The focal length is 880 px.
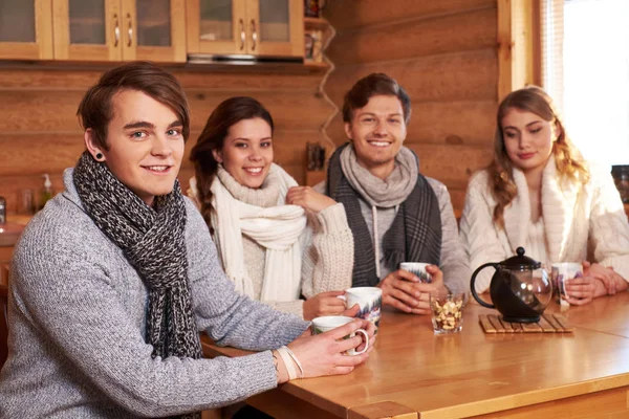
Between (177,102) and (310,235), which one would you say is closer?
(177,102)

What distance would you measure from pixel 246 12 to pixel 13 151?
4.50 ft

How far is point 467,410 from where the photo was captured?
1534mm

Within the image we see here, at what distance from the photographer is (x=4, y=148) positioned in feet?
14.3

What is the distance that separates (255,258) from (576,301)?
94 centimetres

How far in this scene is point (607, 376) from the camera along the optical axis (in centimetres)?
170

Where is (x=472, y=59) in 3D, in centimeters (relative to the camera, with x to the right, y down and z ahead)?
(75, -72, 418)

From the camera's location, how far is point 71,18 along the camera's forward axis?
4.10 meters

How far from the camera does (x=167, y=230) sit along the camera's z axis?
1825 millimetres

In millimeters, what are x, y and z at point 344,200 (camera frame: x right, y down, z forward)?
(96, -29, 2816)

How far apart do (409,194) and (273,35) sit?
6.68 ft

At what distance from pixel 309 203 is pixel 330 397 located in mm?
1141

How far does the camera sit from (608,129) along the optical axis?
12.3 ft

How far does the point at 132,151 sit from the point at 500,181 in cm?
155

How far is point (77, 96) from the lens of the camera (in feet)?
14.8

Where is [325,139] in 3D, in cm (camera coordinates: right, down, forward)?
(7, -41, 520)

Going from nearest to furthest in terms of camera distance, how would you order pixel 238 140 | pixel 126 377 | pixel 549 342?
pixel 126 377, pixel 549 342, pixel 238 140

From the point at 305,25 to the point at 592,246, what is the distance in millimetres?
2523

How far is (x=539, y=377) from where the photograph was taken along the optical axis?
5.55 ft

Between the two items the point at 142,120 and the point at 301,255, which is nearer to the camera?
the point at 142,120

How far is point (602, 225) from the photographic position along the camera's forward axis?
2.86 meters

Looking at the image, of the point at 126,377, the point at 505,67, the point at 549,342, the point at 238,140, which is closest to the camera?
the point at 126,377
